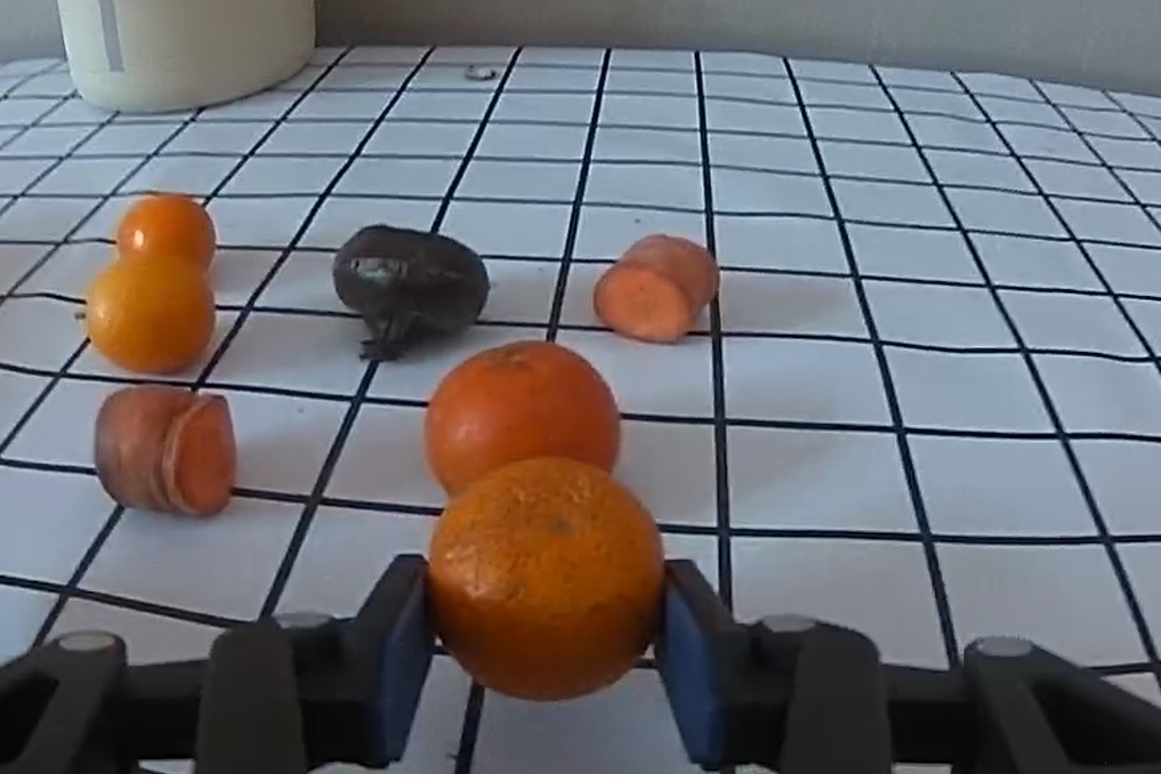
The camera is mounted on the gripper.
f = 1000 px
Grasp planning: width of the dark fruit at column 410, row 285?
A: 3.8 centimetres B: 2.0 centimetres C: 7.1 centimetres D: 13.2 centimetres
A
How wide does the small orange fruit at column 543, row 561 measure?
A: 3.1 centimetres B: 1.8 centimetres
A
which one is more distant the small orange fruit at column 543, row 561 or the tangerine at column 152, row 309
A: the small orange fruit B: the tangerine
B
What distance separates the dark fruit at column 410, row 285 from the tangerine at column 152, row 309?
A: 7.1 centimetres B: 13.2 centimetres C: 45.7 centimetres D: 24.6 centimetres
A
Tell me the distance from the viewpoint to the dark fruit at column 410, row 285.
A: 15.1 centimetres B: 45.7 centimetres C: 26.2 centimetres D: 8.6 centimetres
C
